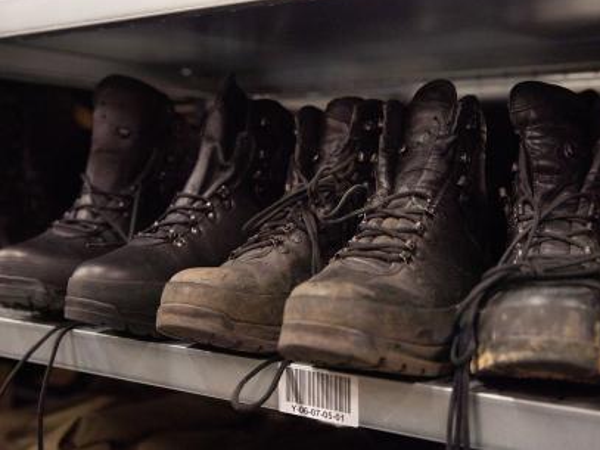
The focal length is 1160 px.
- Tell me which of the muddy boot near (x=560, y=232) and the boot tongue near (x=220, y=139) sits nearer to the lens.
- The muddy boot
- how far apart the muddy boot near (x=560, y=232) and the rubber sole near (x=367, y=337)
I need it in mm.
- 176 mm
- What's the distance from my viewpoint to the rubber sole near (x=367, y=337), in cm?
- 85.7 cm
